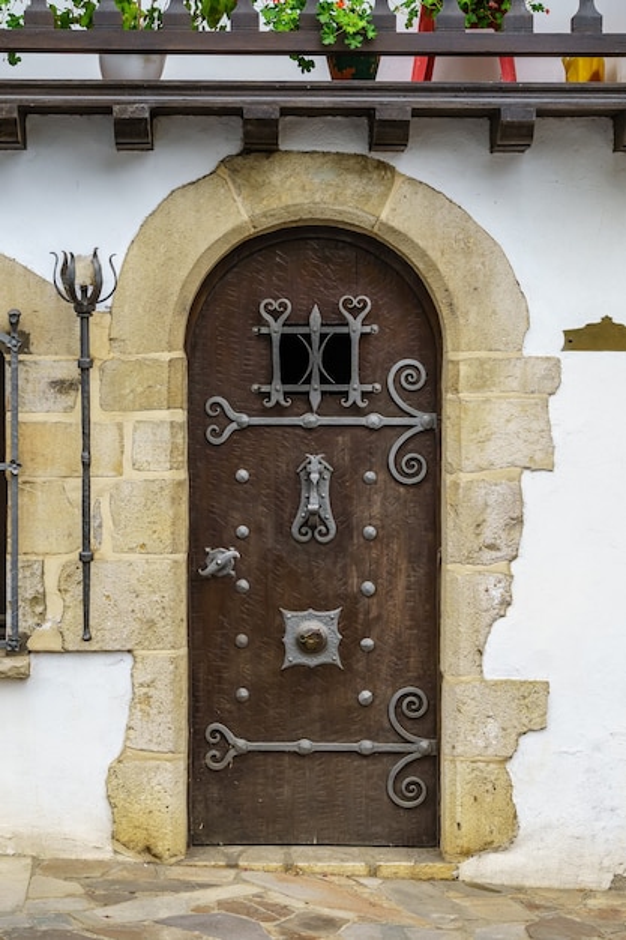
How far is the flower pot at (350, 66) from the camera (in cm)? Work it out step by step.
Endpoints: (327, 63), (379, 63)
Actual size: about 18.2 cm
Size in the image = 379 - 327 = 52 px
Focal length: about 1320 px
Distance = focal length * actual size / size in the image = 1320 * 18.2 / 52 = 462.0 cm
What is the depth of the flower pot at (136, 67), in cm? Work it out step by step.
Endpoints: (99, 67), (164, 67)
Actual size: about 22.6 cm
Size in the image = 164 - 99 = 65 px
Distance = focal length * actual size / size in the image = 1320 * 22.6 / 65 = 459.0 cm
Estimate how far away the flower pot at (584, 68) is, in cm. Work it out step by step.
Endpoints: (564, 70), (605, 70)
Actual size: about 15.0 cm
Size in the image = 605 - 564 = 41 px
Distance = focal length * actual size / size in the image = 1320 * 15.0 / 41 = 482.9 cm
